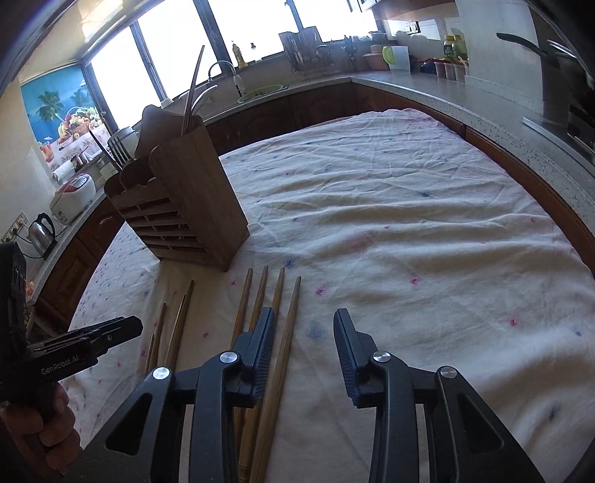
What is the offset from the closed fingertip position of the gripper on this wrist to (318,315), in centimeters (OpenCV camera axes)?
(1.1, 0.8, 3.6)

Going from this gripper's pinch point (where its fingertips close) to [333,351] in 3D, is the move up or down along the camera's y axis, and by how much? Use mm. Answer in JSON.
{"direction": "down", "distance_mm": 28}

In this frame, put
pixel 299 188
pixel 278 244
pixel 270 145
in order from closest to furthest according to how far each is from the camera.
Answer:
pixel 278 244 < pixel 299 188 < pixel 270 145

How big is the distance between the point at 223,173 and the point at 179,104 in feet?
6.212

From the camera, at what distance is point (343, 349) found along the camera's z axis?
3.63 inches

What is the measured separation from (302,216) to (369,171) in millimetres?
114

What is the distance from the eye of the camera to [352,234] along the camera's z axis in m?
0.210

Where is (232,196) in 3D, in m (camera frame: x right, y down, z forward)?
(-0.072, -0.060, 0.224)

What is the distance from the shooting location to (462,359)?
108 millimetres

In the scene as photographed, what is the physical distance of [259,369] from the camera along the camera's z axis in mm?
77

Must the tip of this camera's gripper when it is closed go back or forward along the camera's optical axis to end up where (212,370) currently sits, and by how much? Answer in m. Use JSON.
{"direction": "back", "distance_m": 0.060}

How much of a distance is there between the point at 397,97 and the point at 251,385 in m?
0.765

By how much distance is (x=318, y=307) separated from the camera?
0.170 meters

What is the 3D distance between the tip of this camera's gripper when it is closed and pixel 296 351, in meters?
0.038

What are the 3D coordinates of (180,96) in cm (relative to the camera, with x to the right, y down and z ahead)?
(-105.1, -137.7, 141.5)

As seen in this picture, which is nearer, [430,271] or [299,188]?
[430,271]

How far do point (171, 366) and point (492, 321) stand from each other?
0.261 meters

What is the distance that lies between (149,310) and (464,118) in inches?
22.23

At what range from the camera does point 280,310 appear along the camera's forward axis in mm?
178

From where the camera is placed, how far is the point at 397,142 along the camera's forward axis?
12.65 inches

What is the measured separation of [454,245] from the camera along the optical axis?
168 millimetres

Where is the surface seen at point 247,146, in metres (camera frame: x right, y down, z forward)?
(-0.131, -0.256, 0.488)

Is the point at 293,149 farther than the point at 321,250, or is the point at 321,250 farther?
the point at 293,149

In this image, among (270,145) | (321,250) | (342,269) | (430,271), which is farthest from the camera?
(270,145)

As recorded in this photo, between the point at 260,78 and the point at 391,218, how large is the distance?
1.697 metres

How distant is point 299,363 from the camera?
14.3 centimetres
